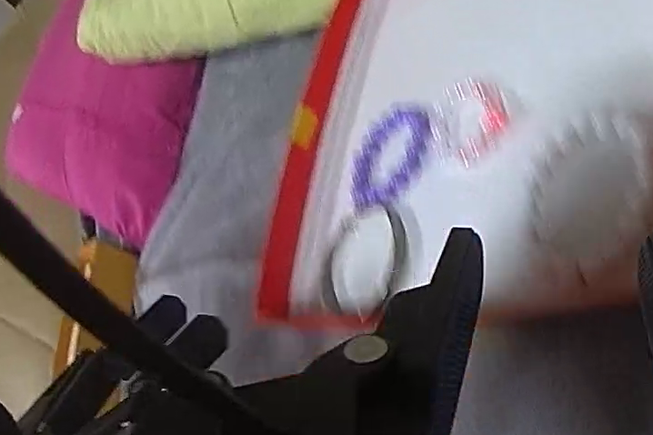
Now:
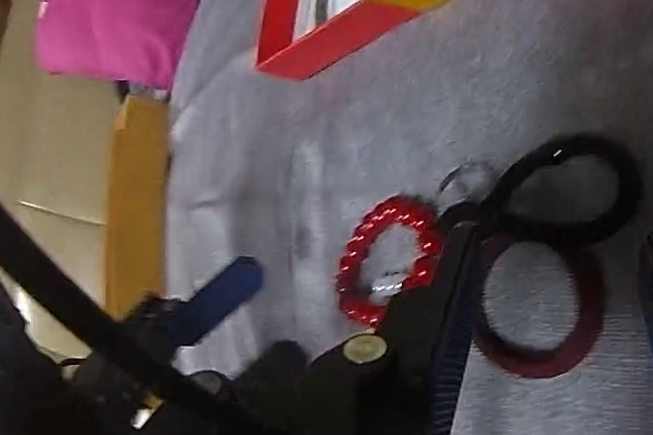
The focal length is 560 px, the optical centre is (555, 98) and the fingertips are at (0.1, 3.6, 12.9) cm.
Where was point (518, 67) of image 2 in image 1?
[556, 429]
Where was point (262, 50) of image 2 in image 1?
[260, 300]
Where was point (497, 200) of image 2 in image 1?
out of view
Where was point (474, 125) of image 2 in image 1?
out of view
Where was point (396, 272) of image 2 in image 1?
out of view
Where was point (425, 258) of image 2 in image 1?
out of view
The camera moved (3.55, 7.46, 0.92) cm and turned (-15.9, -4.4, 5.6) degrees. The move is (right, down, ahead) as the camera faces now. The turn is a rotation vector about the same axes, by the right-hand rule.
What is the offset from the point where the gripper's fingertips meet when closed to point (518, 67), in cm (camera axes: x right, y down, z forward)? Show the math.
Same point in image 1: (556, 429)
Lens distortion: too large to triangulate
Estimated depth ≈ 18.7 cm
Right of the camera = (x - centre x) · depth / focal length = (518 - 555) · 18.7 / 560 = -1.2 cm
Down from the camera = (y - centre y) · depth / focal length = (67 - 98) · 18.7 / 560 = -1.0 cm
From the fingertips = (right, down, depth) - fingertips = (-1.2, -1.0, 18.7) - (0.1, 3.6, 12.9) = (-1.3, -4.6, 5.8) cm
Would the fingertips close on that exact spot? no
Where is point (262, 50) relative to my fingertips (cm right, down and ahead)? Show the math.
Same point in image 1: (260, 300)
Lens distortion: too large to triangulate
Estimated depth ≈ 29.3 cm
Right of the camera ≈ -17.0 cm
Down from the camera ≈ -2.8 cm
From the fingertips = (right, down, depth) - fingertips = (-17.0, -2.8, 29.3) - (0.1, 3.6, 12.9) = (-17.1, -6.4, 16.4) cm
Would the fingertips close on that exact spot? no
